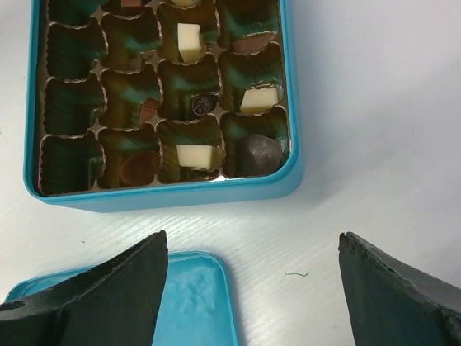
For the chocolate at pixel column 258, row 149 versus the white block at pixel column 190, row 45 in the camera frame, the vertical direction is down.
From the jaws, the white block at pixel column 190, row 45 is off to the left as seen in the photo.
